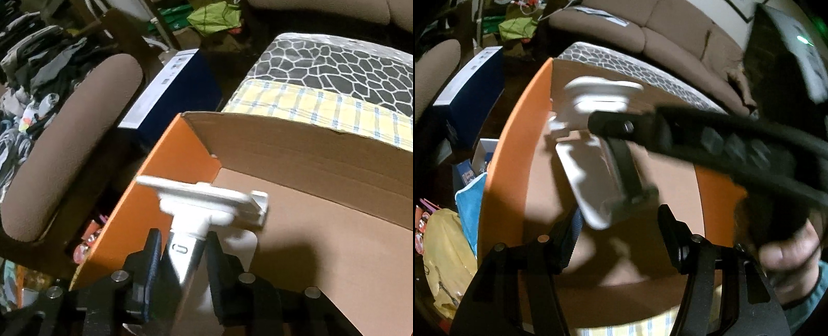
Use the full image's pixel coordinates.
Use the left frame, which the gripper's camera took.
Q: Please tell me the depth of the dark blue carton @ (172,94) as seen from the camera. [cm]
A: Around 69.7 cm.
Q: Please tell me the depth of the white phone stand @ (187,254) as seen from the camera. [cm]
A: Around 10.8 cm.
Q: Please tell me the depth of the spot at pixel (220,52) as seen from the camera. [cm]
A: Around 118.9 cm.
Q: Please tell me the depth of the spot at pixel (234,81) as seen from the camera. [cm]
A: Around 100.2 cm.
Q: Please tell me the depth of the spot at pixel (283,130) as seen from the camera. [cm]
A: Around 15.2 cm.
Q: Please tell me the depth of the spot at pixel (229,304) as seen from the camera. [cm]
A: Around 6.8 cm.
